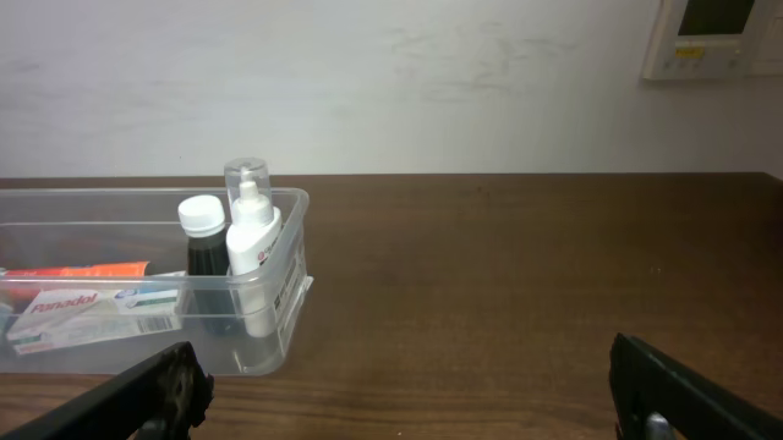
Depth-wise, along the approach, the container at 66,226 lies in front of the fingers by 0.266 m.
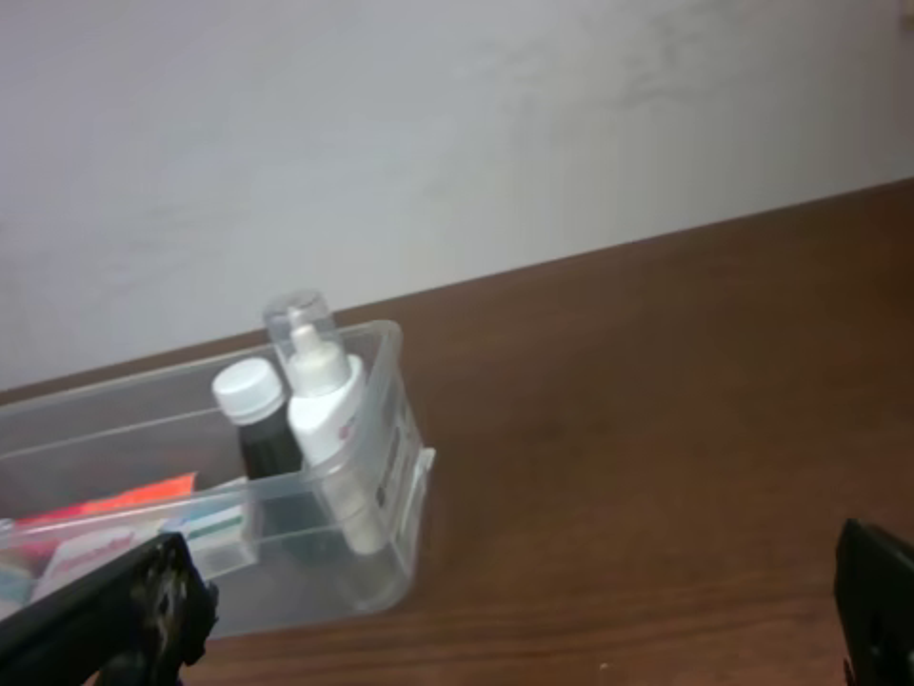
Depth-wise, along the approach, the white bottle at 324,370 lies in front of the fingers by 0.193 m.
